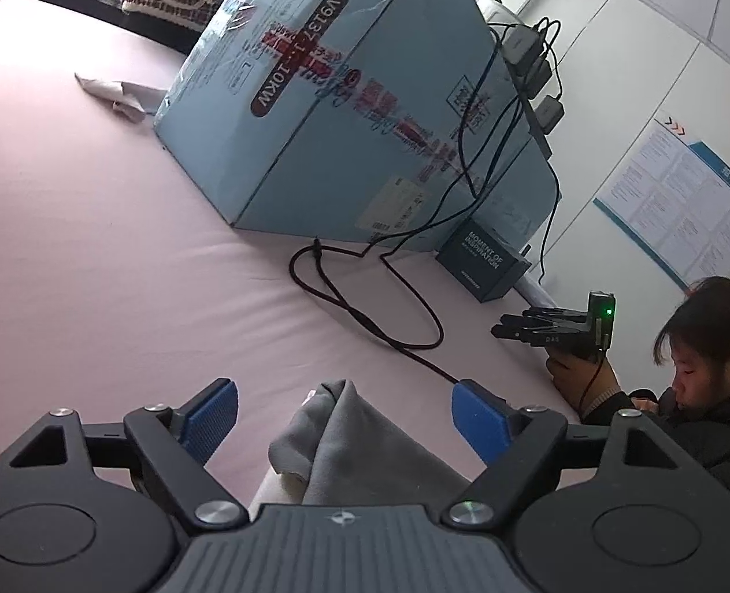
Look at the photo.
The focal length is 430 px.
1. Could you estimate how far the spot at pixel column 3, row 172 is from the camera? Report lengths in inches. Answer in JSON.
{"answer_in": 7.3}
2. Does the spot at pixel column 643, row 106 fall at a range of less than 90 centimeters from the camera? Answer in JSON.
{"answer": false}
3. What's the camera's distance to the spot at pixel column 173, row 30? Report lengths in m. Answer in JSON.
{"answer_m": 0.811}
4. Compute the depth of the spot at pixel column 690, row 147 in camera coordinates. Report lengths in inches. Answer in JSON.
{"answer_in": 76.8}
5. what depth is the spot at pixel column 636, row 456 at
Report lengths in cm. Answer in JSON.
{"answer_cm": 7.9}
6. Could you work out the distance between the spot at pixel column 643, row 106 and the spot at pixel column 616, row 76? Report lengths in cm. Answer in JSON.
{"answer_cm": 26.3}
